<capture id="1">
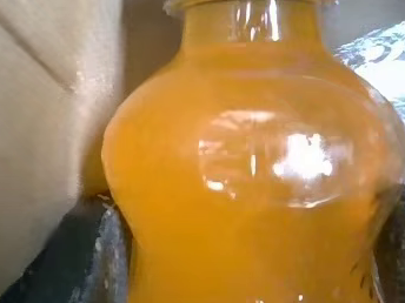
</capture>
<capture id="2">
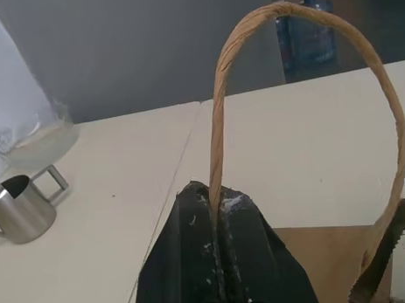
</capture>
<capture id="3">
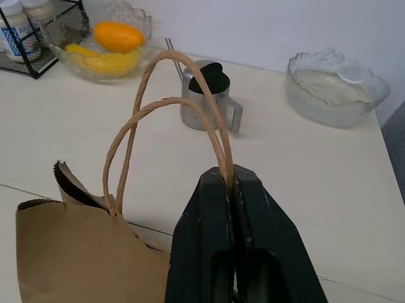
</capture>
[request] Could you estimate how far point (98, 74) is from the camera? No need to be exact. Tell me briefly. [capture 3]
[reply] Point (98, 74) appears at a camera distance of 46 centimeters.
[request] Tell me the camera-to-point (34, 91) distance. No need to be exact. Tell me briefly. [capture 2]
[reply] Point (34, 91) lies at roughly 79 centimeters from the camera.
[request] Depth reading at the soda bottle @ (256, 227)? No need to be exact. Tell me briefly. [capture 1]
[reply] The depth of the soda bottle @ (256, 227) is 8 centimeters.
